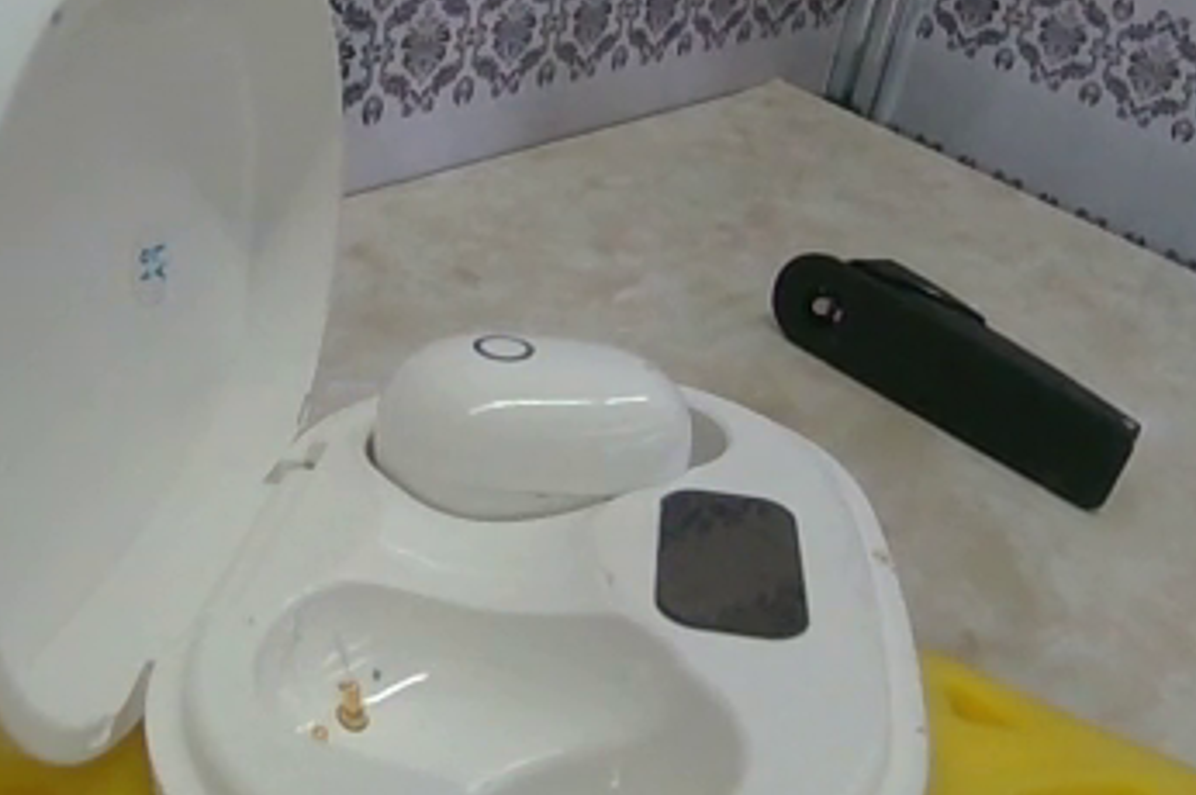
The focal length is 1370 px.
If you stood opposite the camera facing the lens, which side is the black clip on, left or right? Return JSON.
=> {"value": "left"}
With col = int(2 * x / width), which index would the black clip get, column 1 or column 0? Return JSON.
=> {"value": "column 1"}
